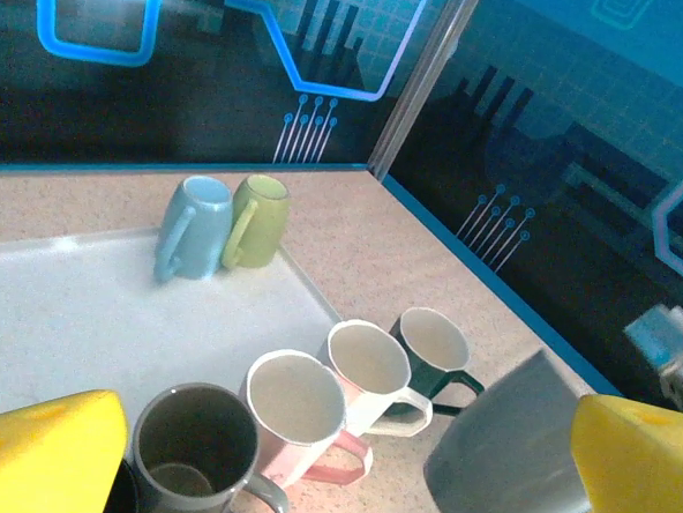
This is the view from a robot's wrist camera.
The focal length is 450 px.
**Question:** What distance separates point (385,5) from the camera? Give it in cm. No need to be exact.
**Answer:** 77 cm.

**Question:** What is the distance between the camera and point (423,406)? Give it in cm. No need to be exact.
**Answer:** 40 cm.

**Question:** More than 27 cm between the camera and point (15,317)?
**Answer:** Yes.

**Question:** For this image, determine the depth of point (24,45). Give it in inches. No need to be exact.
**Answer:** 20 in.

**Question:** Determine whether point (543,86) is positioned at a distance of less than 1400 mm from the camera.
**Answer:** Yes.

